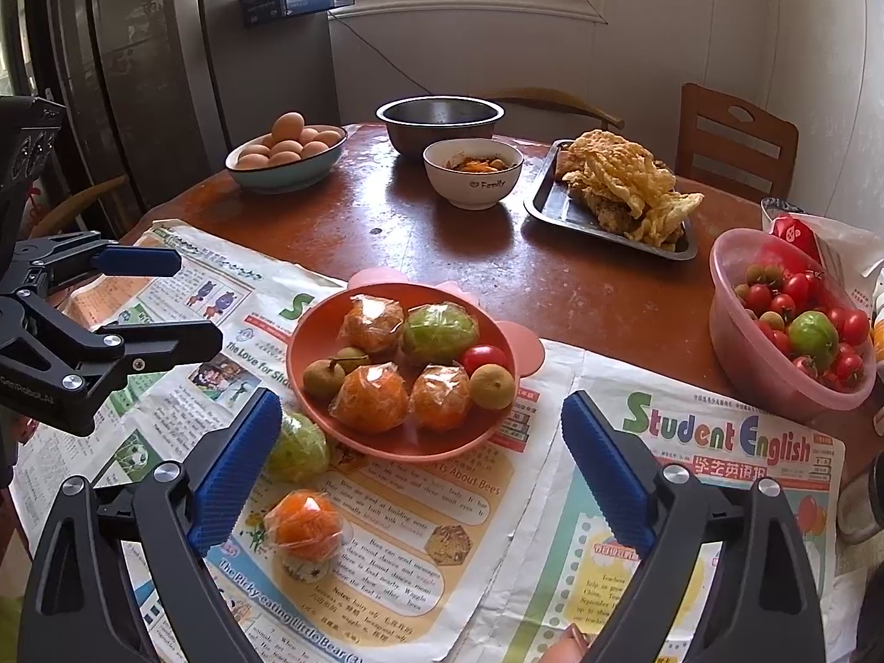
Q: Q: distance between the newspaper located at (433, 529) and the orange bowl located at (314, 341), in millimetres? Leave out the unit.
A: 152
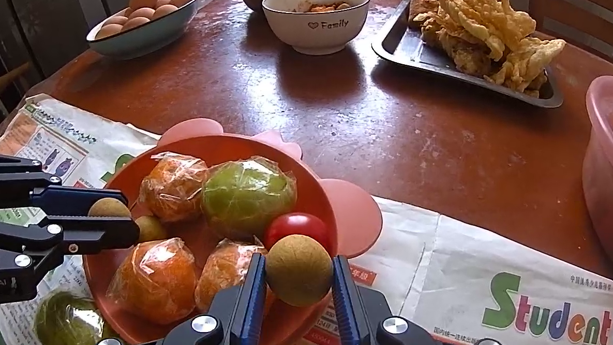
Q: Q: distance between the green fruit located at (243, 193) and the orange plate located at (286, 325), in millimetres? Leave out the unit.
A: 64
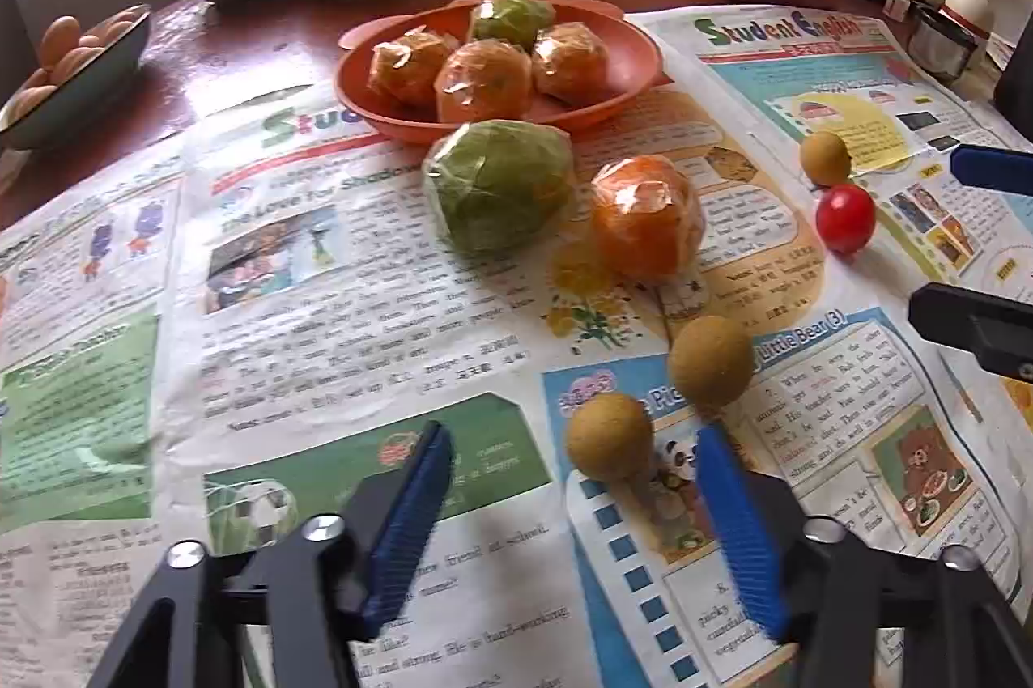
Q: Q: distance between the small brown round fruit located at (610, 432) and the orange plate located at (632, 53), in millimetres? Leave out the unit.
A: 199
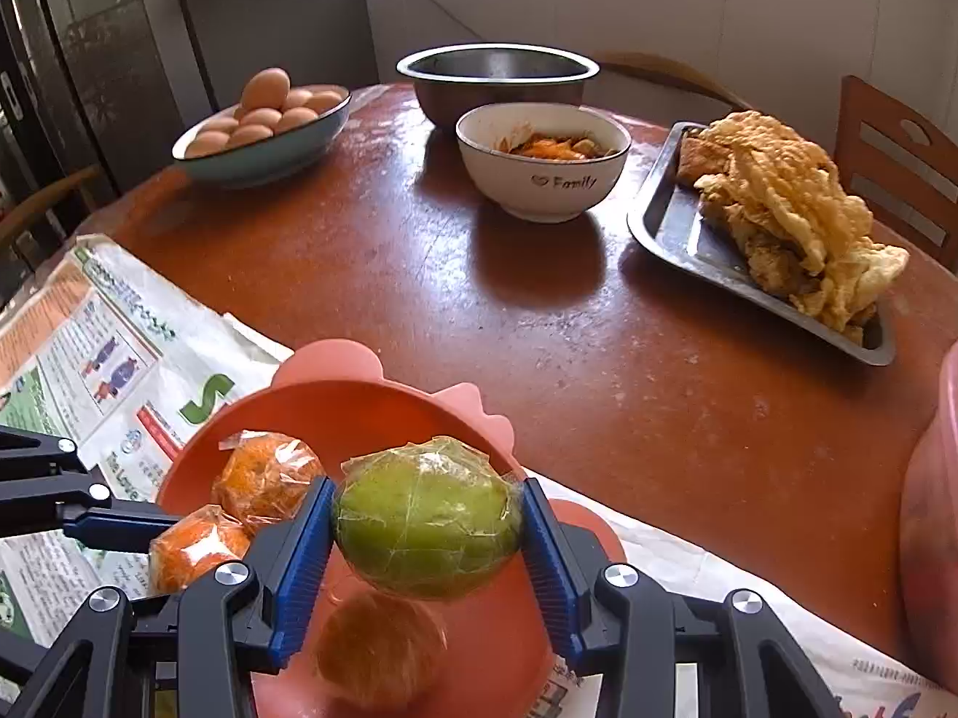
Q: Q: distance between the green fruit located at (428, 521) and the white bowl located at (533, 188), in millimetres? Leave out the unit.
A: 206
